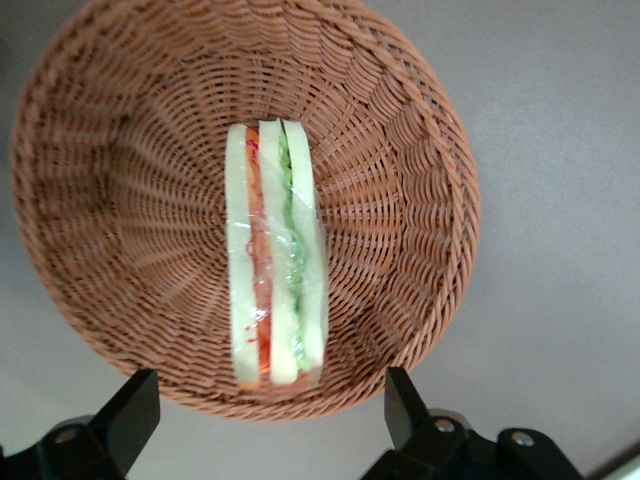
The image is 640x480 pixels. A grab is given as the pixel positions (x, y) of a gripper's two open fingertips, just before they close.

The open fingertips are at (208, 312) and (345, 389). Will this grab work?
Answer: Yes

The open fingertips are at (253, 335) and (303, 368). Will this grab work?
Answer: No

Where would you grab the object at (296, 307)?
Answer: [[224, 306], [342, 296]]

